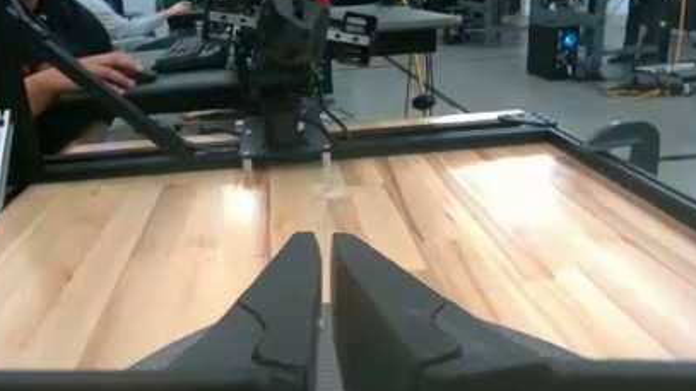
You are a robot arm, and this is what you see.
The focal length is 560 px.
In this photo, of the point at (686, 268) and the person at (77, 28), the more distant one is the person at (77, 28).
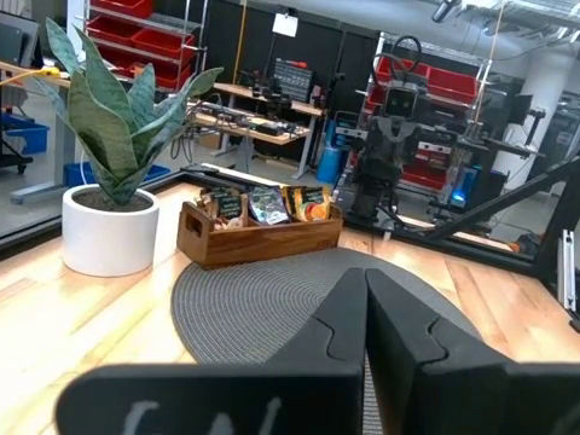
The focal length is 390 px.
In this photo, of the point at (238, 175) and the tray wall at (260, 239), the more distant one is the point at (238, 175).
